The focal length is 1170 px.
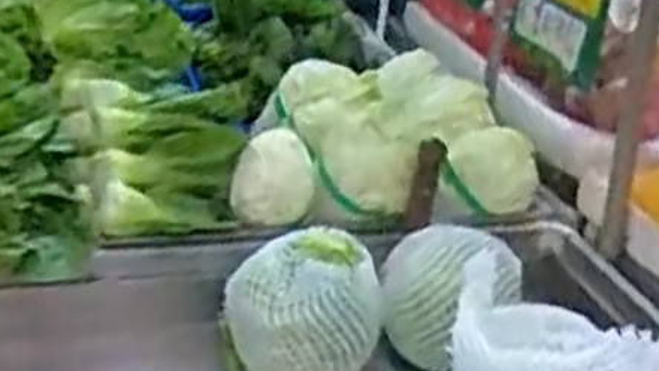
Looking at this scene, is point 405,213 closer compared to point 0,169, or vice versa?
point 0,169

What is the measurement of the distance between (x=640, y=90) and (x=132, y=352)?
659 mm

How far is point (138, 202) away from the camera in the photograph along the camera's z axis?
1325 mm

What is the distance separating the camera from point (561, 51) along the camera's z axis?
5.117 ft

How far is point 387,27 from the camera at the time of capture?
217.8 cm

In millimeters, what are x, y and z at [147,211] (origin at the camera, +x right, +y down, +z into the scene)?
(-208, 30, 1326)

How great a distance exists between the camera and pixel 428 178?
4.687 feet

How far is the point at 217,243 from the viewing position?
4.227ft

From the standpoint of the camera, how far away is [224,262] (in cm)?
127.1

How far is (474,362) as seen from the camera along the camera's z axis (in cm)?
99.7

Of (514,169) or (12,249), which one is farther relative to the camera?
(514,169)

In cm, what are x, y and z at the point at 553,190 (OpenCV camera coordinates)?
(29.0, 0.6, 154.1)

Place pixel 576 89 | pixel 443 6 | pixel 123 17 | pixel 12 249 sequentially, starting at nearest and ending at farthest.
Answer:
pixel 12 249 → pixel 576 89 → pixel 123 17 → pixel 443 6

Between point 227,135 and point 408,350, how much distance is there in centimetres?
34.7

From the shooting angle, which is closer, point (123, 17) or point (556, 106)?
point (556, 106)

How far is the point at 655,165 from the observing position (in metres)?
1.557

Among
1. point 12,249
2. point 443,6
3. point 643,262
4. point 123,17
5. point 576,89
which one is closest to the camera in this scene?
point 12,249

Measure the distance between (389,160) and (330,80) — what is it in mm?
266

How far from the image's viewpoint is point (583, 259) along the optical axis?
143.3 cm

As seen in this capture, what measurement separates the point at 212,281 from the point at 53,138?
0.259 meters

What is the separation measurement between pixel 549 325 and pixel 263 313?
28.3cm

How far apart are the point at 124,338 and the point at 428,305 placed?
31.7cm

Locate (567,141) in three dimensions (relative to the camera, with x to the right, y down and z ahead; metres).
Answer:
(0.320, -0.060, 1.601)
